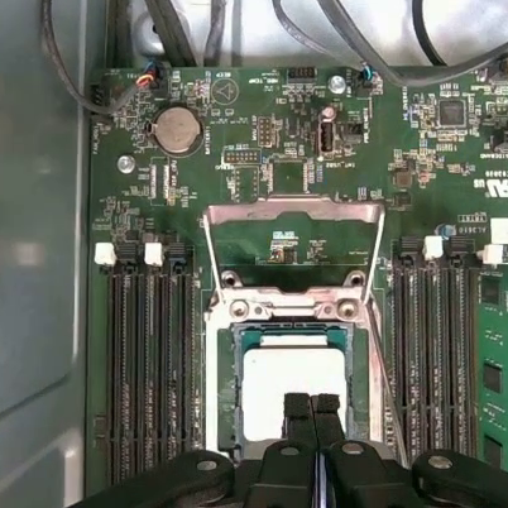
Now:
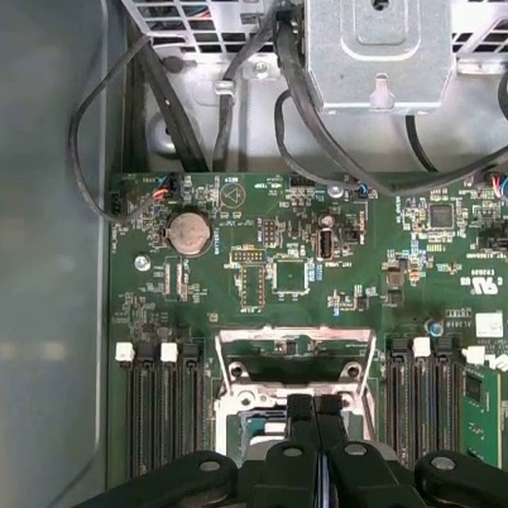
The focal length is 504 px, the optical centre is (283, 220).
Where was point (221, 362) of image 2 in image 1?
[212, 269]
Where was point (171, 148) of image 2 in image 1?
[159, 48]
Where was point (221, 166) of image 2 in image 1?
[213, 64]
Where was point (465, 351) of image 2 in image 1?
[481, 253]
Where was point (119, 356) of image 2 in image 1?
[99, 258]
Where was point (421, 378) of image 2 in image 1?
[432, 288]
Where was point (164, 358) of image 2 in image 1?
[149, 260]
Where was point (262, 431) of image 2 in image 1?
[257, 344]
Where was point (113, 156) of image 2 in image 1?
[94, 52]
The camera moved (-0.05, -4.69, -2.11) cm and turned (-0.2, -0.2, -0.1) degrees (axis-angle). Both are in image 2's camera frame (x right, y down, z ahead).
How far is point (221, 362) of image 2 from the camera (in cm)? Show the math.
In image 1: (212, 269)
Lens distortion: small
Corrected for the turn = (212, 269) rotated by (0.2, 0.2, 0.1) degrees = (214, 267)
Shift in y = 267 - 362 = -95 px
Pixels from centre = 267 - 220 = 47 px
Depth = (focal length · move down - pixels from centre · move ahead) / shift = (504 · (-4.69) - 47 · (-2.11)) / (-95) = (-2363.76 - (-99.17)) / (-95) = -2264.59 / (-95) = 23.8 cm
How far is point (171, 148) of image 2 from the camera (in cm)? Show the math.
In image 1: (159, 48)
Lens distortion: small
Corrected for the turn = (159, 48) rotated by (0.2, 0.2, 0.1) degrees = (161, 46)
Shift in y = 46 - 148 = -102 px
Pixels from centre = 46 - 220 = -174 px
Depth = (focal length · move down - pixels from centre · move ahead) / shift = (504 · (-4.69) - (-174) · (-2.11)) / (-102) = (-2363.76 - 367.14) / (-102) = -2730.9 / (-102) = 26.8 cm
